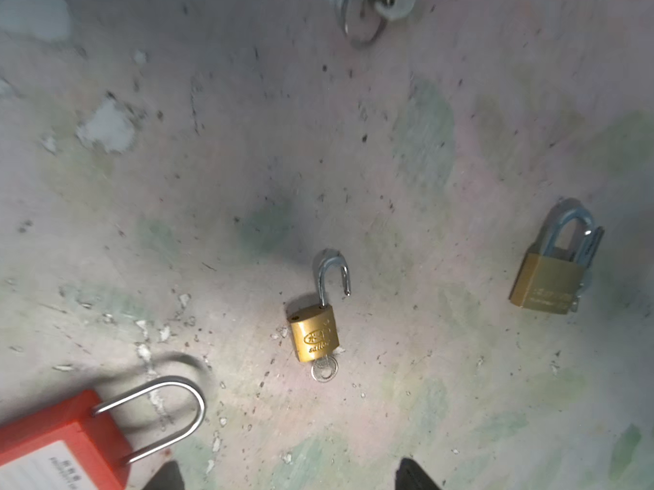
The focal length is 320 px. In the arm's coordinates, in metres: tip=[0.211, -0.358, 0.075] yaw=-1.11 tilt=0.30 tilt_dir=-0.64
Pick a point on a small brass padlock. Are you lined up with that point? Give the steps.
Small brass padlock: at (313, 329)
Going straight down, the gripper lands at: (245, 358)
Error right in the image: about 0.030 m
Error up in the image: about 0.015 m
Image right, in the arm's axes = (cos(yaw), sin(yaw)) = (cos(-1.11), sin(-1.11)) = (0.445, -0.896)
Image up, in the arm's axes = (-sin(yaw), cos(yaw)) = (0.896, 0.445)
Move = error right * image right + error up * image up = 0.030 * (0.445, -0.896) + 0.015 * (0.896, 0.445) = (0.027, -0.020) m
Target = tip + move = (0.211, -0.358) + (0.027, -0.020) = (0.238, -0.378) m
Length of the move = sqrt(0.027^2 + (-0.020)^2) = 0.034 m
Lined up (within 0.02 m)? 0.034 >= 0.02, so no
